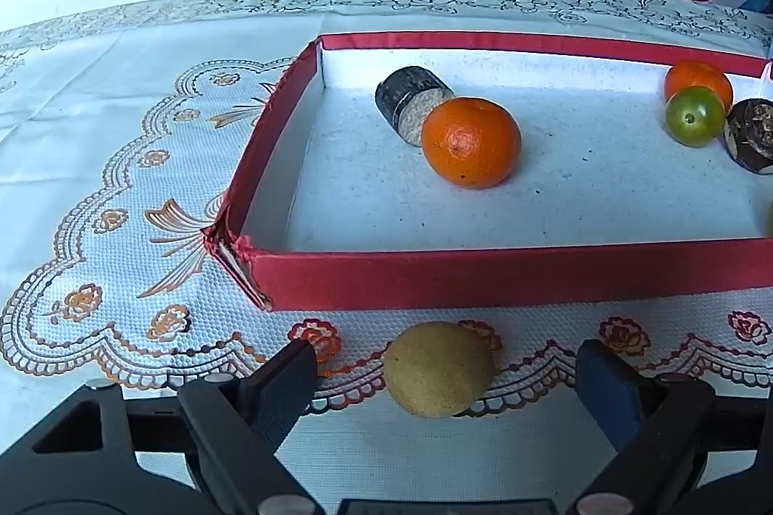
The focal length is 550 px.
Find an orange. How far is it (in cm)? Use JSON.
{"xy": [471, 140], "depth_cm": 22.5}
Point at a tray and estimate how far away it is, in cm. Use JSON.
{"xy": [334, 216], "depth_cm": 22.5}
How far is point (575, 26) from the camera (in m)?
0.45
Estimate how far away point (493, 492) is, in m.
0.13
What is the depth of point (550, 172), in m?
0.26
